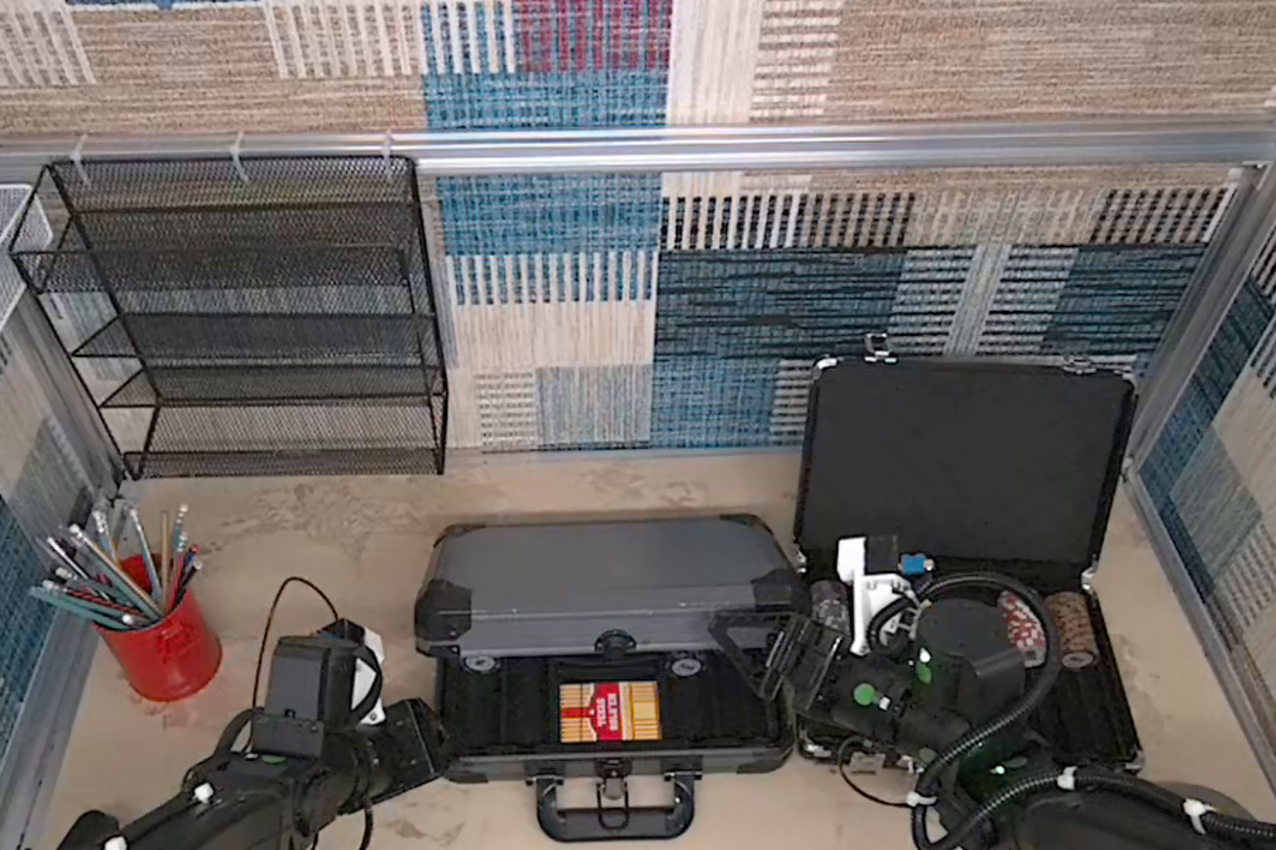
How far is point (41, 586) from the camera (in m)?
0.928
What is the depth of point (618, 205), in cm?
102.9
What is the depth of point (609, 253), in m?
1.073
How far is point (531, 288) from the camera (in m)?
1.107
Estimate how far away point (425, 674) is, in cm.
100.7
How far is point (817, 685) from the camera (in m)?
0.768
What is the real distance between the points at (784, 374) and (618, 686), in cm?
42.1
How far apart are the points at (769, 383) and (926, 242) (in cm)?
22.3
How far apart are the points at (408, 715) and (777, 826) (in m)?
0.343
